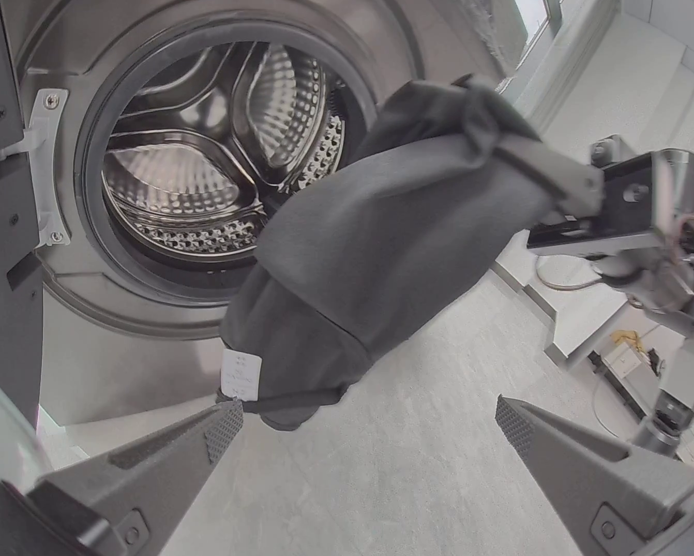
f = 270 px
Input: What distance separates the spot at (x=500, y=141) from the spot at (x=244, y=152)?
A: 1058 mm B: 2172 mm C: 515 mm D: 4461 mm
Output: C
Input: Can you estimate how far the spot at (x=464, y=276) is from the spot at (x=269, y=208)?
A: 280 mm B: 149 mm C: 526 mm
Output: C
Input: how far past the spot at (x=456, y=229) is the spot at (x=269, y=208), depth-wise
A: 455 mm B: 922 mm C: 648 mm D: 320 mm
Output: A
Input: How far apart, point to point, are the spot at (x=389, y=502) and the spot at (x=456, y=229)?
A: 377 mm B: 645 mm
Output: B
Input: Quick one: depth of the spot at (x=544, y=401)?
A: 754 mm B: 530 mm C: 373 mm D: 1073 mm
Output: D
Input: In terms of distance to the camera, which is greater: the spot at (x=389, y=502) or the spot at (x=464, y=276)?
A: the spot at (x=389, y=502) B: the spot at (x=464, y=276)
Output: A
Input: How much distance separates the camera from the spot at (x=500, y=141)?
A: 246 mm B: 24 mm C: 52 mm D: 113 mm
Output: D
